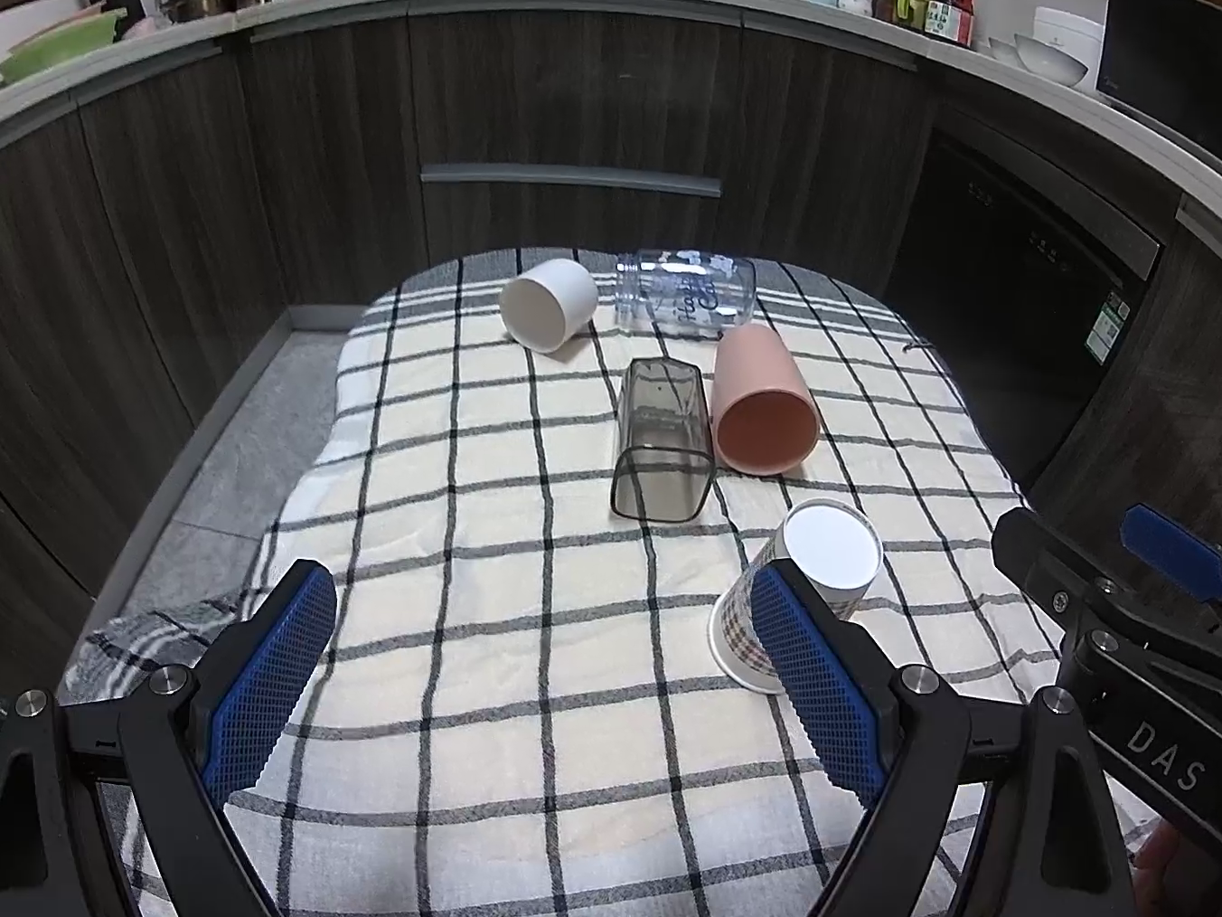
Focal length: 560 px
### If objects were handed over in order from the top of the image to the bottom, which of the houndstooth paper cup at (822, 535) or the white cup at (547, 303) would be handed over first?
the white cup

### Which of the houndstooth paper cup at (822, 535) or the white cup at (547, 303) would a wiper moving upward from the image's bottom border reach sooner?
the houndstooth paper cup

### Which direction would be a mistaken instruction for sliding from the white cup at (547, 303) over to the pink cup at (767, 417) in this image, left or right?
left

